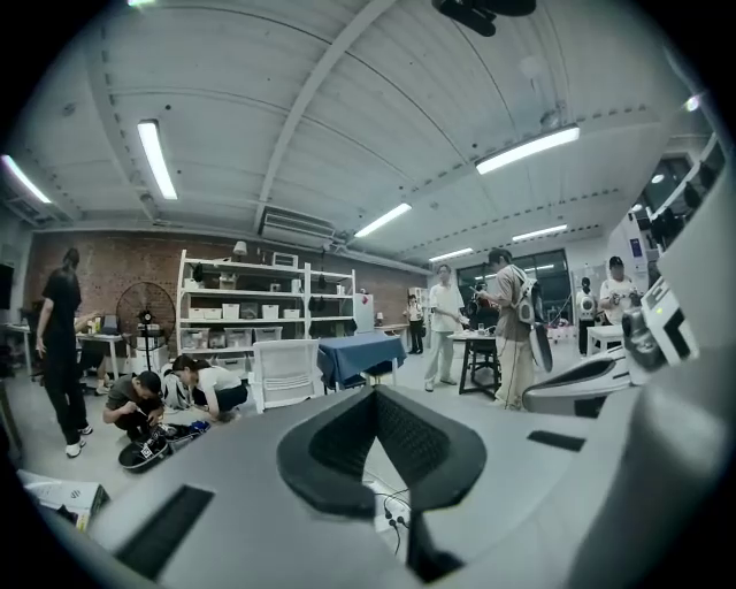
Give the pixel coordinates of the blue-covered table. (x=358, y=351)
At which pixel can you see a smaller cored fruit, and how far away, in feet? can't see any smaller cored fruit
